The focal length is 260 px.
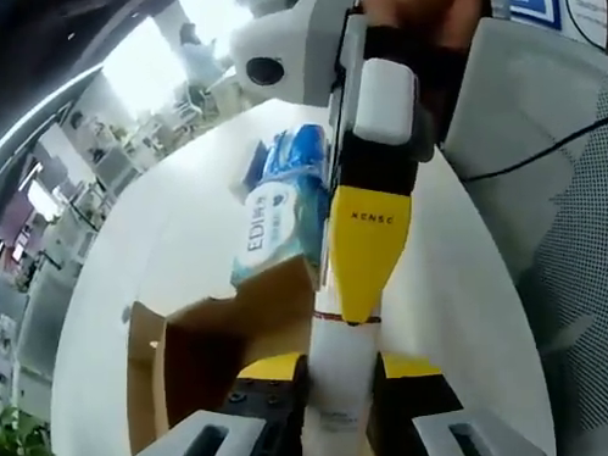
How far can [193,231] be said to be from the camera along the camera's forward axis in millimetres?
456

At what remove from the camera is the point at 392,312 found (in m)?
0.219

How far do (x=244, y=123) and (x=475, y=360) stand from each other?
2.591ft

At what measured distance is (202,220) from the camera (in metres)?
0.463

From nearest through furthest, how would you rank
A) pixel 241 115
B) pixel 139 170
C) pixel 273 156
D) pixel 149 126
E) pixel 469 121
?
pixel 469 121 → pixel 273 156 → pixel 241 115 → pixel 139 170 → pixel 149 126

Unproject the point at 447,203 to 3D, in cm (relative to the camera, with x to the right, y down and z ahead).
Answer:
(16.7, -3.1, 26.8)

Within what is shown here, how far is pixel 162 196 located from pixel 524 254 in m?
0.791

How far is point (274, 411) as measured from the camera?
0.062 meters

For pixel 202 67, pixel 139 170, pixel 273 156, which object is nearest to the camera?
pixel 273 156

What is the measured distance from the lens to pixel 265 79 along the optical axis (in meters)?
0.137

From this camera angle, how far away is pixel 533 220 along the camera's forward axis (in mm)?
198

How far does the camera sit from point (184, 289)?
36.3 cm

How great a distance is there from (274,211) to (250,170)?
0.422 ft

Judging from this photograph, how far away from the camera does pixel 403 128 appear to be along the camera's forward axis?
0.078m

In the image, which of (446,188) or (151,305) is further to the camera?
(151,305)

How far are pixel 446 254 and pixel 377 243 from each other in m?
0.192

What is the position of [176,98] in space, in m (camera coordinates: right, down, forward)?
(-2.155, -2.137, 3.499)

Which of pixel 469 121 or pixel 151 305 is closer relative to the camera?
pixel 469 121

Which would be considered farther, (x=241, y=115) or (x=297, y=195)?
(x=241, y=115)

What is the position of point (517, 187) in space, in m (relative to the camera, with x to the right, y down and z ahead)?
(0.242, -0.052, 0.220)

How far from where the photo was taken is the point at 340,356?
0.091 m

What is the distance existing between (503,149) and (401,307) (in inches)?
8.84

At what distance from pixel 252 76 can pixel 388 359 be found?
6.50 inches
